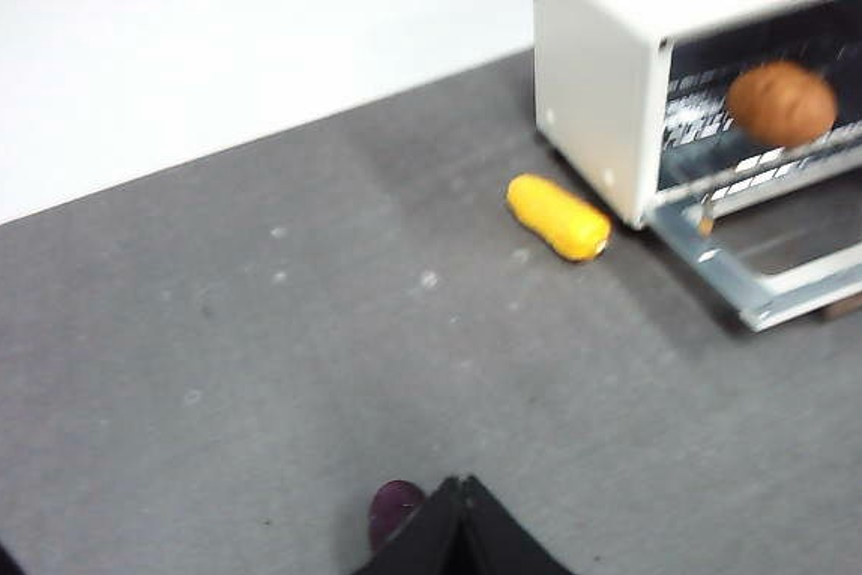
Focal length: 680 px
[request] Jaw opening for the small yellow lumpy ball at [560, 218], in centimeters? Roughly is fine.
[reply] About 5 centimeters.
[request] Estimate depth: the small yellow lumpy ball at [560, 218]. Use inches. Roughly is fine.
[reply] It's 24 inches away.
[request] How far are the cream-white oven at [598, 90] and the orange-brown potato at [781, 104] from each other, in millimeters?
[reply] roughly 143 millimeters
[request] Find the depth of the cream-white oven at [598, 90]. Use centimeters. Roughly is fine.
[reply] Roughly 58 centimeters from the viewpoint.
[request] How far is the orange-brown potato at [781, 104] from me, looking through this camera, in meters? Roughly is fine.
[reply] Roughly 0.53 meters from the viewpoint.
